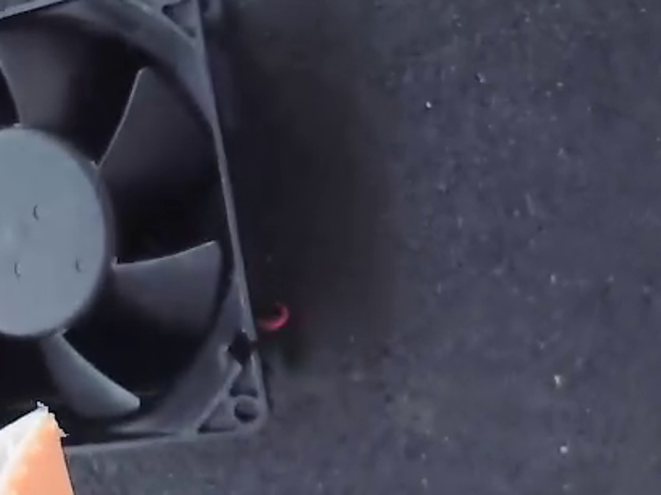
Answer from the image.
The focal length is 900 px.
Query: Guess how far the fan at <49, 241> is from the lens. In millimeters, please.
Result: 170 mm
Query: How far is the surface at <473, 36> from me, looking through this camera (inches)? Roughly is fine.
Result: 8 in
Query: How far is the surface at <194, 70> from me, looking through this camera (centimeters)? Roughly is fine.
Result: 17 cm
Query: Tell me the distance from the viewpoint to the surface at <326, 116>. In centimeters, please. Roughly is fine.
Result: 19 cm
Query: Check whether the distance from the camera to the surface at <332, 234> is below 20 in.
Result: yes
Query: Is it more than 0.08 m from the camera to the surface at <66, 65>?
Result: yes
